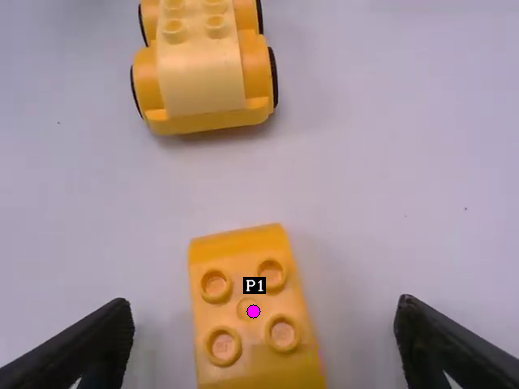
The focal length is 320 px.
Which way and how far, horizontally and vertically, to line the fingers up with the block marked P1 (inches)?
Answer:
Left by 0.1 inches / up by 0.3 inches
